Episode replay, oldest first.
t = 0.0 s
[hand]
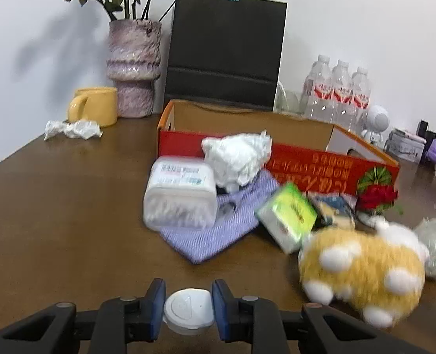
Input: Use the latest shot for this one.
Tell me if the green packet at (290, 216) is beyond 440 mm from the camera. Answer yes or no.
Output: no
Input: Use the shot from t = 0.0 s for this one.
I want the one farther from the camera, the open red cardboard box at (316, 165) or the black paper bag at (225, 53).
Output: black paper bag
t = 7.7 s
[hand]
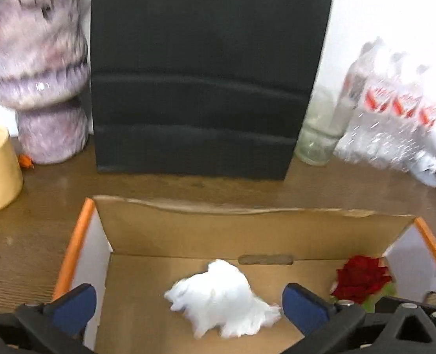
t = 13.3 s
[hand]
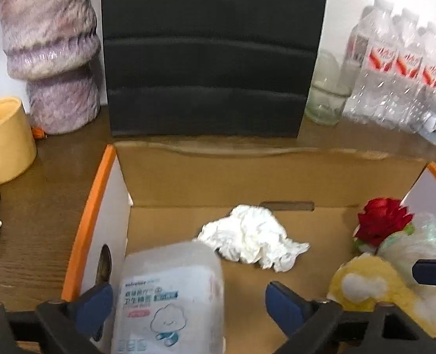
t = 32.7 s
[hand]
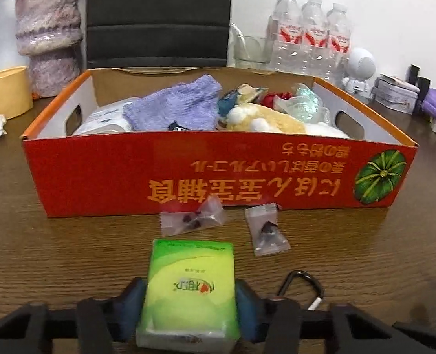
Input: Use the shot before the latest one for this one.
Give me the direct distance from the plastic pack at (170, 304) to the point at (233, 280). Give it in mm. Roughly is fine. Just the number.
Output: 83
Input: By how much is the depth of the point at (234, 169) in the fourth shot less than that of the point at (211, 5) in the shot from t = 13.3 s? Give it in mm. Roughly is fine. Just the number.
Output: 82
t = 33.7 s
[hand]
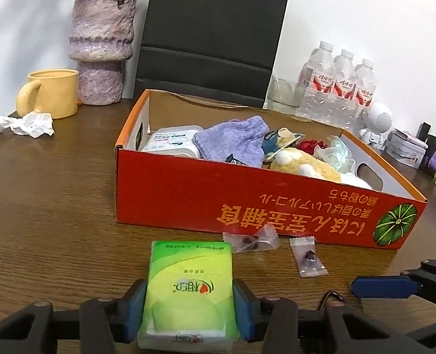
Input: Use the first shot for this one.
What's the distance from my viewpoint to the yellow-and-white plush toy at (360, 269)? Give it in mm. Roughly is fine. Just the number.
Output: 181
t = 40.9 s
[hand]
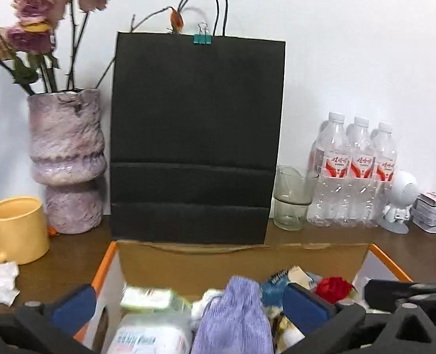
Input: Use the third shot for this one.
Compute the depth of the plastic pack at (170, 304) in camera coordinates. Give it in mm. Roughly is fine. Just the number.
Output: 150
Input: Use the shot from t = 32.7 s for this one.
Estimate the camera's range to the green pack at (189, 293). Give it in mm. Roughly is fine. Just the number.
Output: 136
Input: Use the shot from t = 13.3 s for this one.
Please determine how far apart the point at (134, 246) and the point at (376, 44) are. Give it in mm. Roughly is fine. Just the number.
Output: 448
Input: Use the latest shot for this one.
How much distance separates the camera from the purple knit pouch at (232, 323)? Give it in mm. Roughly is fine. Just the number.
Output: 242
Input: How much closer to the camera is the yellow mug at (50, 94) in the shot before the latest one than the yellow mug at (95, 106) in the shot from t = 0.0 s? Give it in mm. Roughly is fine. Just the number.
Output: 137
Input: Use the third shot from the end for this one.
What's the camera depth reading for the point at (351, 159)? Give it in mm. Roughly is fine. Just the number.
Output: 221
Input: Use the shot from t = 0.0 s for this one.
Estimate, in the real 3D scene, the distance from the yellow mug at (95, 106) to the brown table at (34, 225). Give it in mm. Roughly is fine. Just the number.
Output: 379
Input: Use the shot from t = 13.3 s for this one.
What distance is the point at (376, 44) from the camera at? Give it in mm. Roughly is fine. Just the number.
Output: 382
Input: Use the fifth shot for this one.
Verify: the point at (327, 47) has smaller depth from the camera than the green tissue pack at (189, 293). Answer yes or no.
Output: no
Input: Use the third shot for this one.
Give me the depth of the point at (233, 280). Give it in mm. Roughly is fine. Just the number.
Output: 222
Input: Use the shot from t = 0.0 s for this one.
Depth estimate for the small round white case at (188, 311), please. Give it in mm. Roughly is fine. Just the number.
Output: 121
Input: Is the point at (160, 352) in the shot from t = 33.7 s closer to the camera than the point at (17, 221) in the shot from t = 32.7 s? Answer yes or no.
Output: yes
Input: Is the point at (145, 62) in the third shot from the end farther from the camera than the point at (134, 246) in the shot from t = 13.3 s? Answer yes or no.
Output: yes
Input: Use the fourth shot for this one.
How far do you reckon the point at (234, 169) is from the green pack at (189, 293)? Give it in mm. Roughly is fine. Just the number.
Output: 99
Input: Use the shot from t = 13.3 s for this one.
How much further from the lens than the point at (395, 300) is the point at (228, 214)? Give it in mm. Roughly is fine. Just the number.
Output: 120
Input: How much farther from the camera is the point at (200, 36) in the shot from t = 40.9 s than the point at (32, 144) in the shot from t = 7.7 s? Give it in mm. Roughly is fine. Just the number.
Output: 62
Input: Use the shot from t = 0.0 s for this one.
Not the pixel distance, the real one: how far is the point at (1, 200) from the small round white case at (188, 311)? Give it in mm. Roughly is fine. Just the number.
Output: 286
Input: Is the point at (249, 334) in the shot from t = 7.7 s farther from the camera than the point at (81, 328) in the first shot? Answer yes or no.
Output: yes
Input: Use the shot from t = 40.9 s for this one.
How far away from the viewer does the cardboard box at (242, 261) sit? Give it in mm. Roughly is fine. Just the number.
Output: 332
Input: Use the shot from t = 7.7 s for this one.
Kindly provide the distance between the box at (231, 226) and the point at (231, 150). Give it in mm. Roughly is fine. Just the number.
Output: 140
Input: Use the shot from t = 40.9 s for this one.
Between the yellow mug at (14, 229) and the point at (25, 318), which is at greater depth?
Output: yellow mug at (14, 229)
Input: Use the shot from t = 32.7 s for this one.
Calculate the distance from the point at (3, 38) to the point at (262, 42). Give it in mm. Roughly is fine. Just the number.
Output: 590
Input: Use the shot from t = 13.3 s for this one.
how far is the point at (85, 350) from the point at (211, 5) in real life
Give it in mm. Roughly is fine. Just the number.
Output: 333
